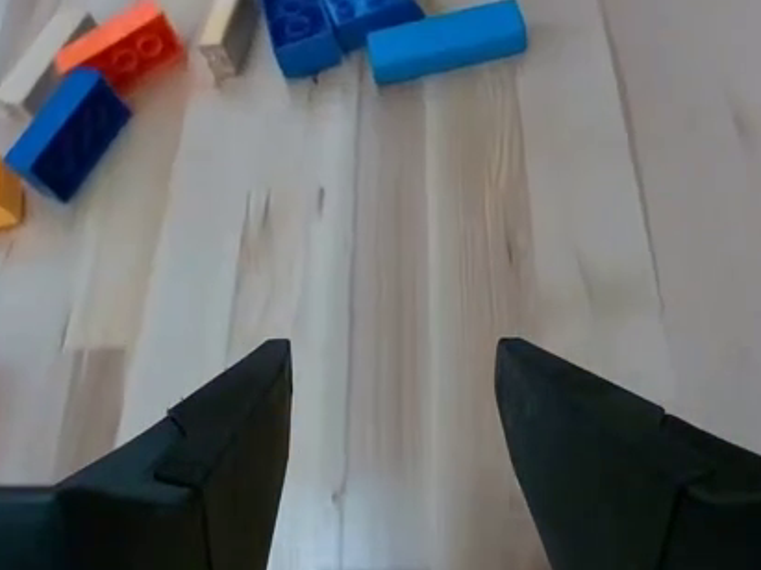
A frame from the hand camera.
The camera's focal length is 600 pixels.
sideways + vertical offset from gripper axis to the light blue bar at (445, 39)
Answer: 1.7 inches right, 2.3 inches up.
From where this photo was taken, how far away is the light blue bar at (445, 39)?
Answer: Around 11.5 inches.
